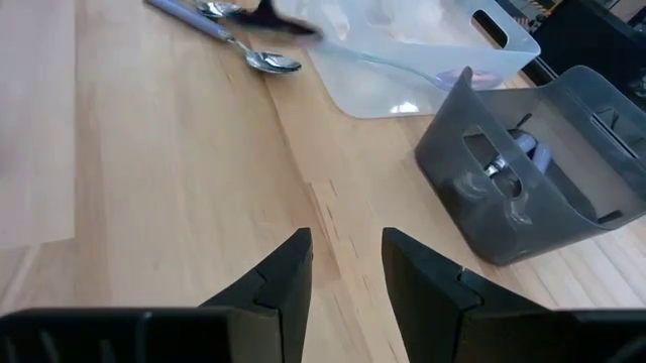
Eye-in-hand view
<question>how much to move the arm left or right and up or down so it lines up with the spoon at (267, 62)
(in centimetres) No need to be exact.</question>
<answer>6 cm left, then 5 cm up</answer>
